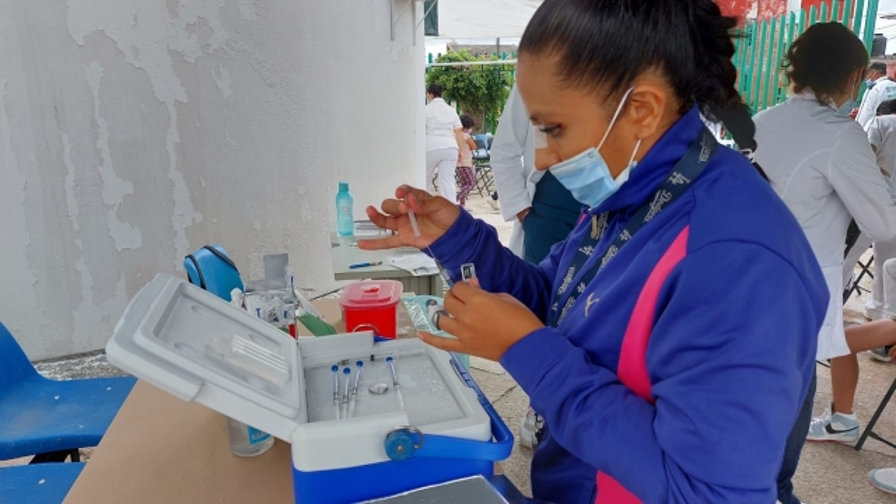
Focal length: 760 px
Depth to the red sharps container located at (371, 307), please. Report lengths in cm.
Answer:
129 cm
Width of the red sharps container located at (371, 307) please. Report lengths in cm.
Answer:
10 cm
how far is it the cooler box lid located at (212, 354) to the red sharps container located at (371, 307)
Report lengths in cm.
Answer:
53 cm
